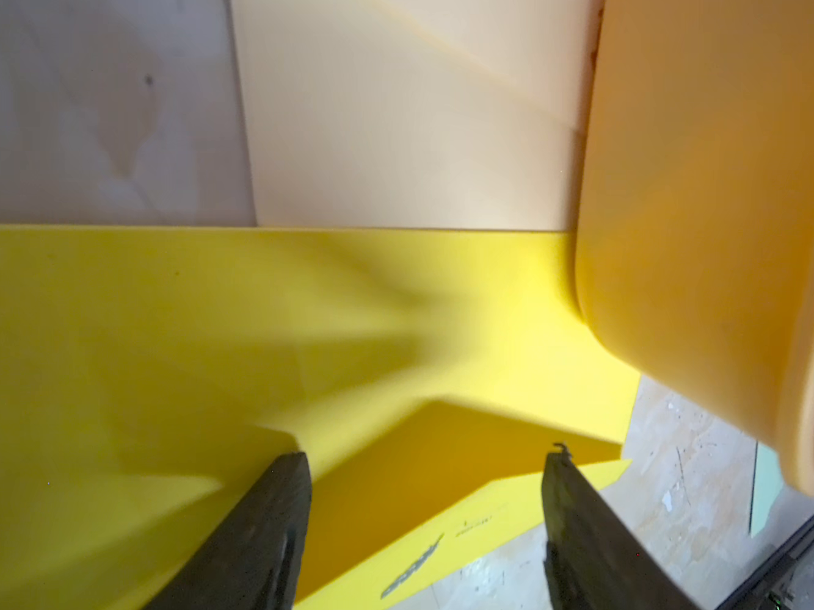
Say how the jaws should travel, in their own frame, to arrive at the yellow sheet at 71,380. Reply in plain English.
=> Roughly 5.9 cm left, 3.7 cm up and 0.9 cm back.
